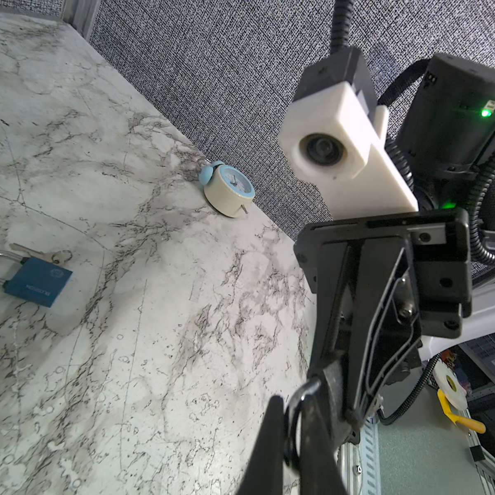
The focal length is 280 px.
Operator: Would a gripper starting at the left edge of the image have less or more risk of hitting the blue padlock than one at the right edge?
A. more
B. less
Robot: A. more
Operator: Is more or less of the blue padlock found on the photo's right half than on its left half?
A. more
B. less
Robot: B. less
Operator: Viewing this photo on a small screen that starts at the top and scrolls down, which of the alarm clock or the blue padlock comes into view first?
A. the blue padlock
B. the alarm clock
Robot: B. the alarm clock
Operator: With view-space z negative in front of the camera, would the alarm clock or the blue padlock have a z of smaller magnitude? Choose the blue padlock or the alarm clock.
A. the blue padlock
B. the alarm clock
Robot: A. the blue padlock
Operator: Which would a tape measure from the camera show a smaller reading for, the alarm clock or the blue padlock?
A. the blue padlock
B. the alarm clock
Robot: A. the blue padlock
